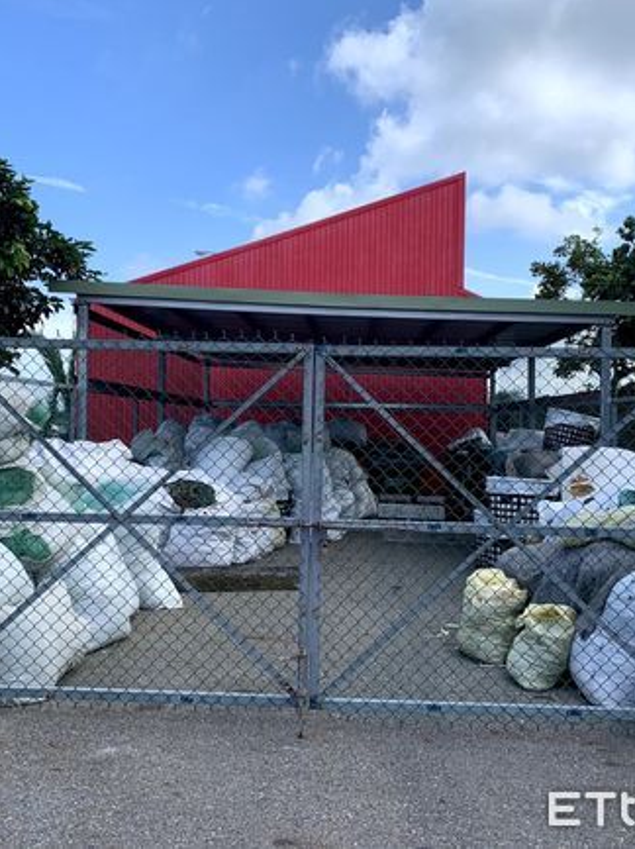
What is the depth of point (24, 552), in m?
5.268
